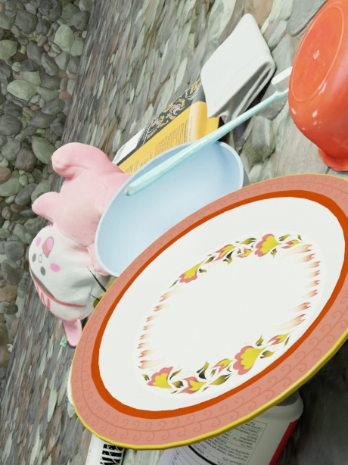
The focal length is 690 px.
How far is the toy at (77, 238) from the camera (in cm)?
77.3
